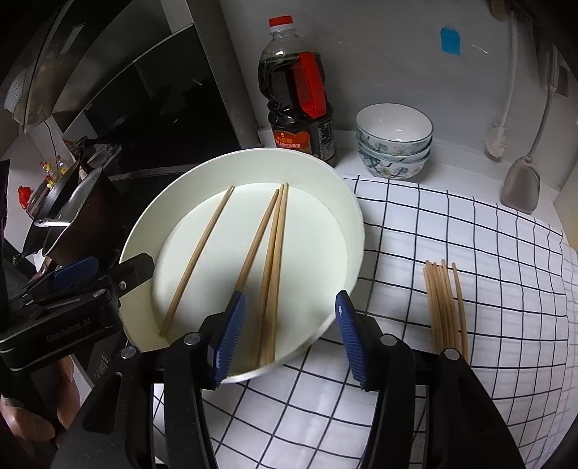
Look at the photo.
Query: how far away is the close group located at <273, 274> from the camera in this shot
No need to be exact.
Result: ~9 in
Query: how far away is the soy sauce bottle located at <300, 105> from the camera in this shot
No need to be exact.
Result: ~10 in
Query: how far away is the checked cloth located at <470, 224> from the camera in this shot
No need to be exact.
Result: ~9 in
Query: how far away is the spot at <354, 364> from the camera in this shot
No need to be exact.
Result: ~3 in
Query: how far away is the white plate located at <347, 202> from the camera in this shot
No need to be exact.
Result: ~9 in
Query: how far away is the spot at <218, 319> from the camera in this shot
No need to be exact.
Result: ~4 in
